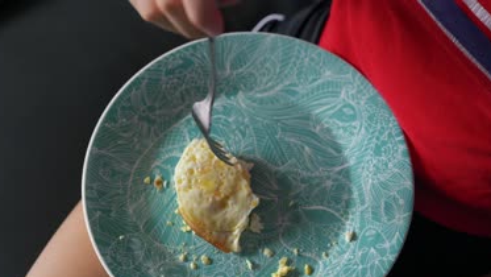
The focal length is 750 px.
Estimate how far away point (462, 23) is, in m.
0.56
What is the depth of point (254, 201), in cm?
62.1
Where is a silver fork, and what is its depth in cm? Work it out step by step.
Position in the image: (207, 111)
Edges: (208, 37), (219, 158)
Size in pixels = sqrt((219 - 208)**2 + (158 - 37)**2) = 121 px
Physical size ~ 10.0 cm
Distance from the camera = focal length * physical size / size in pixels = 750 * 10.0 / 121 = 62.0 cm
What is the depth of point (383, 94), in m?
0.64
